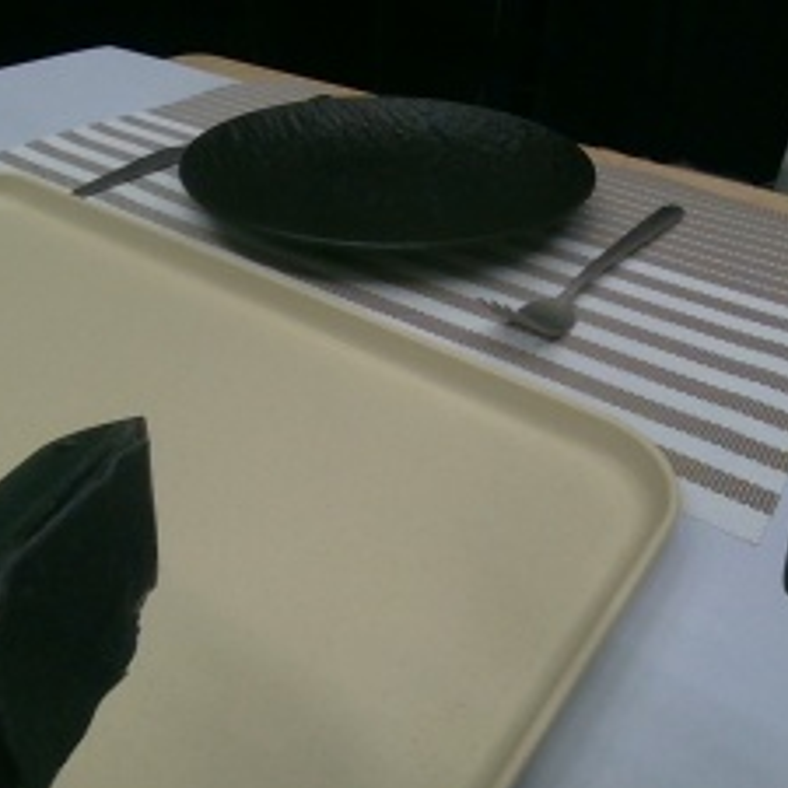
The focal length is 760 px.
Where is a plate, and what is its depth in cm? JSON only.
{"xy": [390, 166], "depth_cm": 41.5}
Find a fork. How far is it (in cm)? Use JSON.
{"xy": [583, 274], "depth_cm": 33.4}
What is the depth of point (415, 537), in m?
0.21
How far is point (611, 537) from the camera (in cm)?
21.3
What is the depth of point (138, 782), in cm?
15.8
